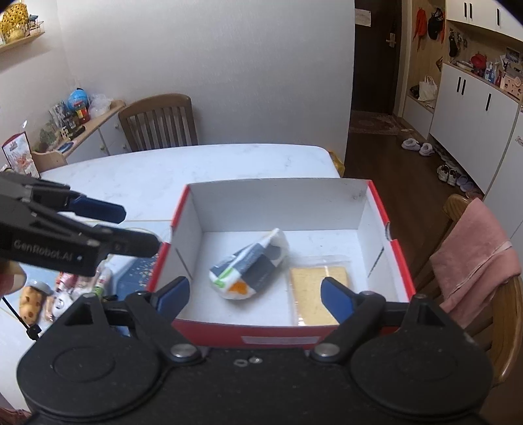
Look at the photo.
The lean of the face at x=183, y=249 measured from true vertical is 0°.
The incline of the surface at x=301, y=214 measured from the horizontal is 88°.
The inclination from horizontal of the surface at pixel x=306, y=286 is 1°.
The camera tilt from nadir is 46°.
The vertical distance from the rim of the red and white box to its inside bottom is 103mm.
